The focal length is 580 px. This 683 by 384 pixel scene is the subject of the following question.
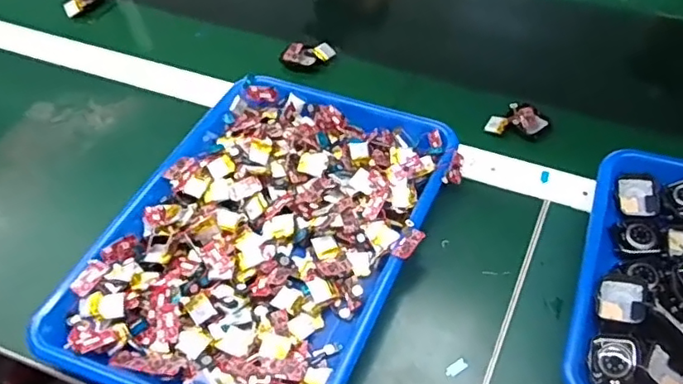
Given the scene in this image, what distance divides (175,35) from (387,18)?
2.486ft

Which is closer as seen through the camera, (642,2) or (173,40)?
(173,40)

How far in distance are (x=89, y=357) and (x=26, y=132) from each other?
306mm

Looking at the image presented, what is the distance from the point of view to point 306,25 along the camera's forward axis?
1403mm

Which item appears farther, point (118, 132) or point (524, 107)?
point (118, 132)

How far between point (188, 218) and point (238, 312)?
0.359ft

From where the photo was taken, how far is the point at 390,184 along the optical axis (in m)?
0.512

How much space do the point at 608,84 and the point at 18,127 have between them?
3.115 feet

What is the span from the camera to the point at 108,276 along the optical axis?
0.499 m

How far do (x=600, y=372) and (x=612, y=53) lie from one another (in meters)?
0.823

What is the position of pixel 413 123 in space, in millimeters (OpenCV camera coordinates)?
(73, -65, 561)

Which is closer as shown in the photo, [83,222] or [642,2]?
[83,222]

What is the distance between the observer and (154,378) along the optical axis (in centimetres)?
45.0

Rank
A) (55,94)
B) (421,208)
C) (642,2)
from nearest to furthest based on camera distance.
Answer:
(421,208), (55,94), (642,2)

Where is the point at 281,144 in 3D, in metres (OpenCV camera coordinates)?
(-0.050, -0.042, 0.553)

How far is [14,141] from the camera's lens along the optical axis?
659 mm

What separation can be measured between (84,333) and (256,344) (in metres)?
0.134

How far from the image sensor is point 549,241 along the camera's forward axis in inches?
18.98

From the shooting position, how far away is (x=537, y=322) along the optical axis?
1.445 ft

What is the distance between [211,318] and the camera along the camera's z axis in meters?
0.461

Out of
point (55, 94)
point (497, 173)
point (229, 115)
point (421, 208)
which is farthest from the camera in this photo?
point (55, 94)

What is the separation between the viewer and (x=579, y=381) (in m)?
0.374

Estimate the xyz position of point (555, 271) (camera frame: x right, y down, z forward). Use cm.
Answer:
(18.3, 6.8, 46.5)
